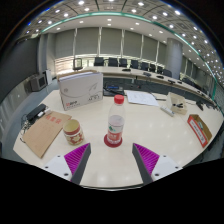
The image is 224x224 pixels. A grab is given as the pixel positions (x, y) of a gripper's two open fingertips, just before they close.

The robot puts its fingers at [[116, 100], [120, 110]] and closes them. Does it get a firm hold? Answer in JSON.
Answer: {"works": true}

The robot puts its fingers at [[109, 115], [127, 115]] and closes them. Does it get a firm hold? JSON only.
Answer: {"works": false, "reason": "misses"}

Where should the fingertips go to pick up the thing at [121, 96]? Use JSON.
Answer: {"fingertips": [[110, 105], [126, 107]]}

